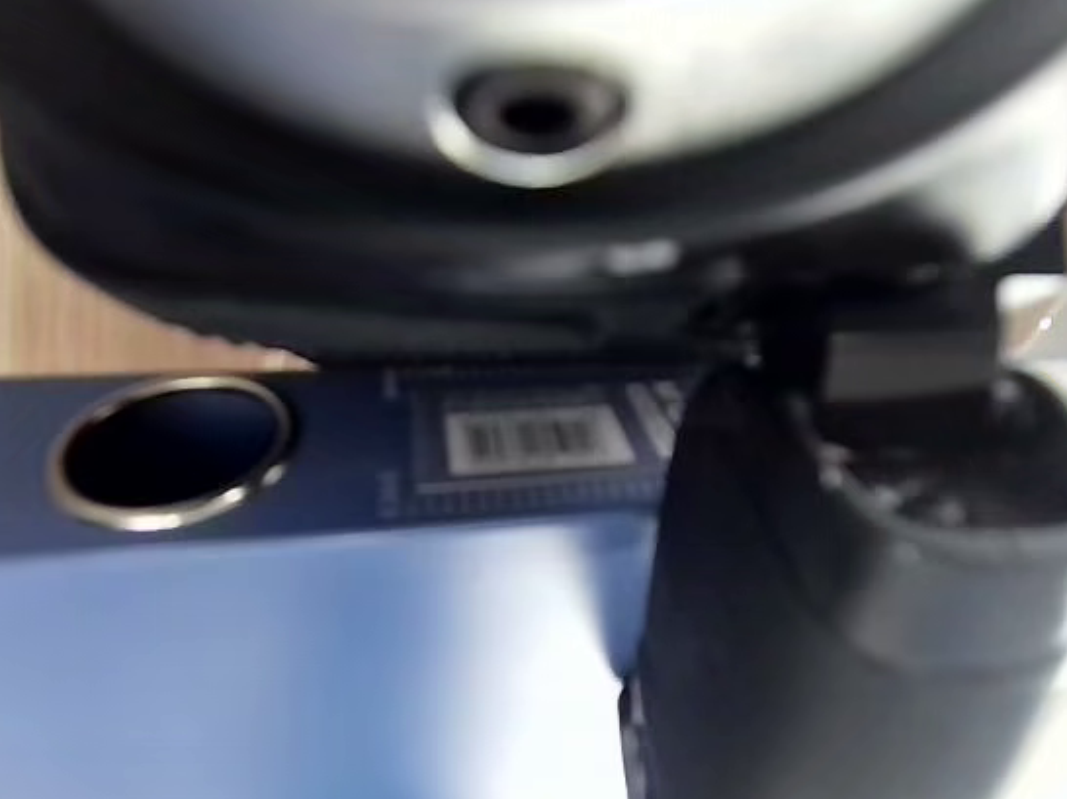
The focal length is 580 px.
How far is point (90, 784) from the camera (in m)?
0.065
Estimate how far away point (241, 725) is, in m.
0.063
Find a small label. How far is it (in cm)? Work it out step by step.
Pixel: (575, 434)
Edges: (446, 445), (624, 435)
Apparent span = sqrt((624 - 446)**2 + (445 - 435)**2) = 178 px
Real span ~ 1.8 cm
Distance = focal length * real span / apparent span = 580 * 1.8 / 178 = 5.9 cm
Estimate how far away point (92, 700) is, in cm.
5.8
